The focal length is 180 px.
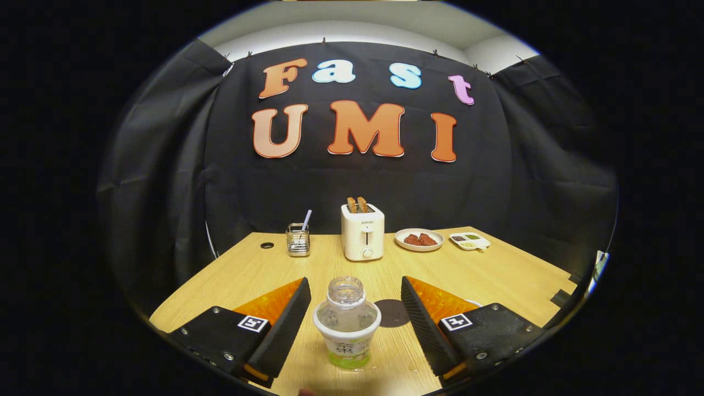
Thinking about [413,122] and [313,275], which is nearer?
[313,275]

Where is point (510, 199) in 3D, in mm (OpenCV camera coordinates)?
(1039, -45, 884)

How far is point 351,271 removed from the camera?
1.478 feet

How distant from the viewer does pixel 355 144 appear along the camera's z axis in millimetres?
747

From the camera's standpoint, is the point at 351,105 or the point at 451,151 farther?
the point at 451,151

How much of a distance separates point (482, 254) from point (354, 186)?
606 mm

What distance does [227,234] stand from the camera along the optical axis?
2.362ft

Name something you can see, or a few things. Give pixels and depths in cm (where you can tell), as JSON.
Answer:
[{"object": "white toaster", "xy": [362, 231], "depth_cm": 48.6}, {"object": "metal holder", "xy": [297, 240], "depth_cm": 50.6}, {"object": "wooden table", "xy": [495, 269], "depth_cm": 39.9}, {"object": "uncapped clear bottle", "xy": [347, 324]}, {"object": "small divided dish", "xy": [469, 240], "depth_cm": 58.9}, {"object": "dark round coaster", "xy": [393, 312], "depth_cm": 30.0}]

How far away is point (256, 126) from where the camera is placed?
26.60 inches

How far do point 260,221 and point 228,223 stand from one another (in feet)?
0.601

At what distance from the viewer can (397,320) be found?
27.5 cm

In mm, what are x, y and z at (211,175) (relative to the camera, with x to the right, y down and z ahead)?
(-722, -171, 668)

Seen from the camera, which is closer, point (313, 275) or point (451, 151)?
point (313, 275)

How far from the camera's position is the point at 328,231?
0.793 m

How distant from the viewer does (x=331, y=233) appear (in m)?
0.792

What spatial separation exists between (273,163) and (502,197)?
1.328 meters

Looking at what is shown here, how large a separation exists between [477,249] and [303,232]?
612 mm

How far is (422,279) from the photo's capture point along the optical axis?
0.409 meters
